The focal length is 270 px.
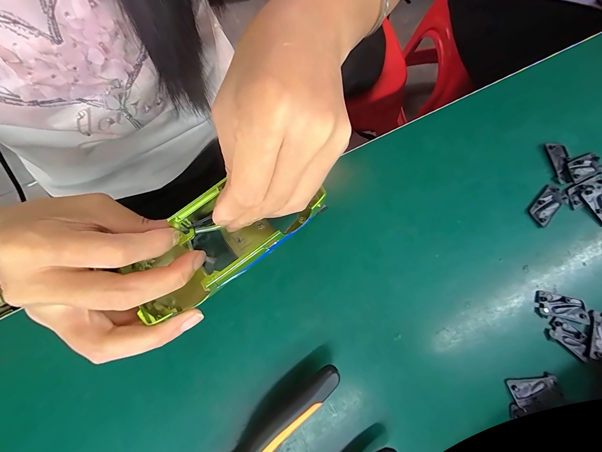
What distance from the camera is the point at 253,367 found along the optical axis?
0.18 m

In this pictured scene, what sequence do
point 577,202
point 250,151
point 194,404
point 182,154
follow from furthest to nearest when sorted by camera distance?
point 182,154, point 577,202, point 194,404, point 250,151

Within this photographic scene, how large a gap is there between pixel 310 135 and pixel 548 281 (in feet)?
0.69

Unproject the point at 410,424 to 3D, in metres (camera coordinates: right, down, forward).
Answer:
(0.073, 0.132, 0.178)

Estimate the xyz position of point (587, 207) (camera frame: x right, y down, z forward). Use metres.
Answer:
(0.220, -0.015, 0.206)

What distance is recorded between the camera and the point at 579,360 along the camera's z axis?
0.608 feet

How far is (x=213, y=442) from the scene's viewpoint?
0.579ft

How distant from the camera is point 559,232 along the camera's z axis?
0.20 m

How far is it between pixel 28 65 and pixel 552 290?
39.3 cm

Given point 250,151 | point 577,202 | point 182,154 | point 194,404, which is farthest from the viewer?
point 182,154

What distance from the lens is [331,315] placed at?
191mm

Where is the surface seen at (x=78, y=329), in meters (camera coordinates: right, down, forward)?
(-0.117, 0.054, 0.141)

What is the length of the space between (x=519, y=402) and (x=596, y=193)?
166 millimetres

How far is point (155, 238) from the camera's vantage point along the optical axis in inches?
6.11

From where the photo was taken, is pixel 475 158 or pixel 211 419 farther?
pixel 475 158

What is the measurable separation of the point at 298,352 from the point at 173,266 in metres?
0.10

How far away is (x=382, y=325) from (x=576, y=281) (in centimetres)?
14.7

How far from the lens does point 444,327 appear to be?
190 mm

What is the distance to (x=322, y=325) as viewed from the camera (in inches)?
7.45

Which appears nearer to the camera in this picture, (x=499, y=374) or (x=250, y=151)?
(x=250, y=151)

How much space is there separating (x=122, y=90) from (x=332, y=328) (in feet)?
0.86

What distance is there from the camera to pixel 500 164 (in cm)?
21.5

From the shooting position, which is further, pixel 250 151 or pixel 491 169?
pixel 491 169
